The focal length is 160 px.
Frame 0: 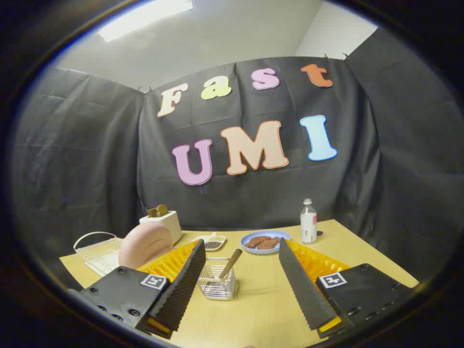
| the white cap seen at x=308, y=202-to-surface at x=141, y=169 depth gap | 611 millimetres. |
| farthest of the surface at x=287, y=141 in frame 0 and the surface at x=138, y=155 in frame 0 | The surface at x=138, y=155 in frame 0. |
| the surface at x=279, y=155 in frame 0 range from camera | 868 millimetres. |
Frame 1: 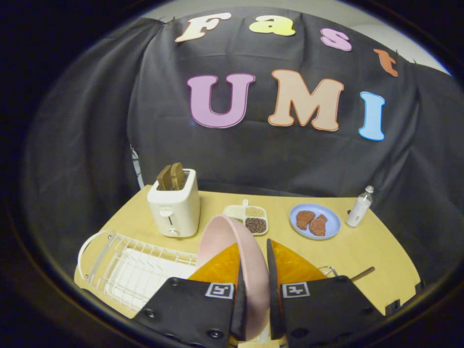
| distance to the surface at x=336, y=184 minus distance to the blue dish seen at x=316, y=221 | 217 millimetres. |
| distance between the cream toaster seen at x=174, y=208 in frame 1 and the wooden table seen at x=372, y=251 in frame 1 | 677 millimetres. |
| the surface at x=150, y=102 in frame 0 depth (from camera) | 1166 millimetres. |
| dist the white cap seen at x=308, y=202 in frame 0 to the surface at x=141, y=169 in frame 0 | 1183 millimetres. |
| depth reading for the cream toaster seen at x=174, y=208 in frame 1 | 413 millimetres. |
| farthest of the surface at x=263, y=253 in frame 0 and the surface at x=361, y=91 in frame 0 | The surface at x=361, y=91 in frame 0. |
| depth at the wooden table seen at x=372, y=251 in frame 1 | 317 millimetres. |
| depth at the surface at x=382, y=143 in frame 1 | 540 millimetres. |
